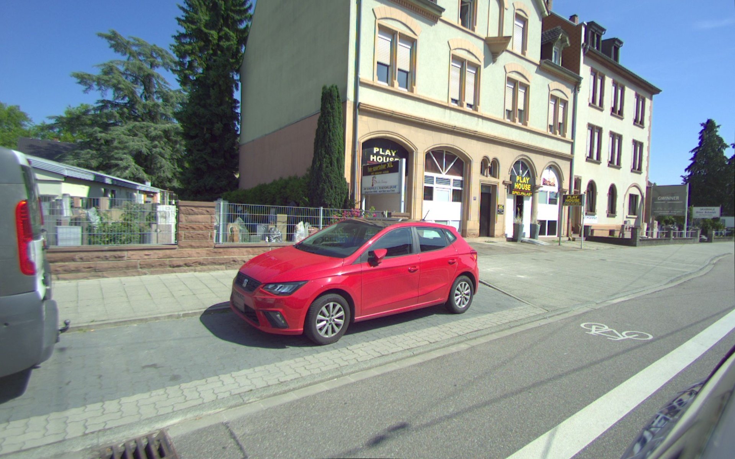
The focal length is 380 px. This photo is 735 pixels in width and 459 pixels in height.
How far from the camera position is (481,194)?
18.0 m

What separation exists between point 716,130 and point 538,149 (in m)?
54.9

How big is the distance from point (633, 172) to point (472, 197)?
59.2 ft

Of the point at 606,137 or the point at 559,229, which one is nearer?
the point at 559,229

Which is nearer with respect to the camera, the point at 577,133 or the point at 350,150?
the point at 350,150

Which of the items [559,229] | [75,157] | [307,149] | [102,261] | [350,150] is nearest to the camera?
[102,261]

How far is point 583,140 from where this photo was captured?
2314 centimetres

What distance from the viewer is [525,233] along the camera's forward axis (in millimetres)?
20153

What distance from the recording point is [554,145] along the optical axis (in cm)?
2116

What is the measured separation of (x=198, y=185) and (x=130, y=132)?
35.1 meters

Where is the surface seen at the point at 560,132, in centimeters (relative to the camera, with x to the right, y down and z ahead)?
(1161, -525, 2227)

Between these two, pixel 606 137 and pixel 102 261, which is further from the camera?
pixel 606 137

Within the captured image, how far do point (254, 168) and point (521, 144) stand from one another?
1363 centimetres

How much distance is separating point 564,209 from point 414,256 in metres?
20.2

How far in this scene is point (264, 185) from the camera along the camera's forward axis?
14.2m

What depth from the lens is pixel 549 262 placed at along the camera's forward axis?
11.9m

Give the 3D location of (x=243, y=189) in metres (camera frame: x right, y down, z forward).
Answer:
(-5.03, -1.46, 16.04)

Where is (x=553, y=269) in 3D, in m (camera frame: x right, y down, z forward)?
(5.38, 1.20, 10.71)

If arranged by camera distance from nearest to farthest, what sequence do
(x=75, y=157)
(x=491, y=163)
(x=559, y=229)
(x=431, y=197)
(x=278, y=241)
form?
(x=278, y=241) → (x=431, y=197) → (x=491, y=163) → (x=559, y=229) → (x=75, y=157)

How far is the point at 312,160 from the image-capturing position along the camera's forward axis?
12.1 metres

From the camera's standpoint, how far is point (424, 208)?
52.6ft

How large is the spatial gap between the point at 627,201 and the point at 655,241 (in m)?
5.50

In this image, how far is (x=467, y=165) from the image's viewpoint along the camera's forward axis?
1703 cm
